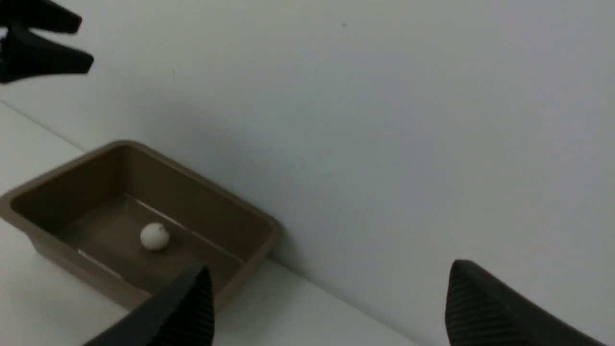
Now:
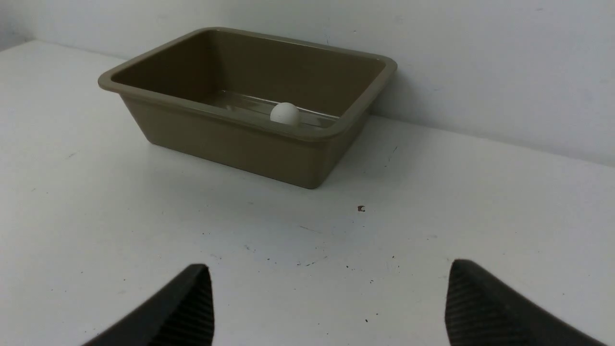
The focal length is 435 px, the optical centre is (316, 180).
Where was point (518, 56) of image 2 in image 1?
[378, 254]
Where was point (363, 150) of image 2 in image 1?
[238, 298]
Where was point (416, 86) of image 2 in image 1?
[299, 244]
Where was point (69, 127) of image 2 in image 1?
out of view
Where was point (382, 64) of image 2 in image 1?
[271, 229]
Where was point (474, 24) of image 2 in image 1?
[350, 221]
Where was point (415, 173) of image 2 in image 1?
[274, 334]
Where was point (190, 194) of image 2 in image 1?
[63, 334]
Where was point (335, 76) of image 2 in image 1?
[231, 221]
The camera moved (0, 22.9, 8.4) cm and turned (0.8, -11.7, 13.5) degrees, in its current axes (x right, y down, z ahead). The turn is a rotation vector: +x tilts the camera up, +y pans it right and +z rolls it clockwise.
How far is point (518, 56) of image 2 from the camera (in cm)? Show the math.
Same point in image 1: (378, 254)
Lens distortion: small
With the camera's turn undone = (378, 254) rotated by (-0.8, 11.7, -13.5) degrees = (490, 236)
Shift in y = 236 − 56 = 180 px
Pixels from centre = 236 − 180 = 56 px
Depth = (focal length × move down − pixels from centre × move ahead) / shift = (435 × 22.9 − 56 × 8.4) / 180 = (9961.5 − 470.4) / 180 = 9491.1 / 180 = 52.7 cm
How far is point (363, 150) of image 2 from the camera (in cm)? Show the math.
Same point in image 1: (238, 298)
Lens distortion: small
With the camera's turn undone = (238, 298) rotated by (-0.8, 11.7, -13.5) degrees = (357, 308)
Shift in y = 308 − 150 = 158 px
Pixels from centre = 308 − 180 = 128 px
Depth = (focal length × move down − pixels from centre × move ahead) / shift = (435 × 22.9 − 128 × 8.4) / 158 = (9961.5 − 1075.2) / 158 = 8886.3 / 158 = 56.2 cm
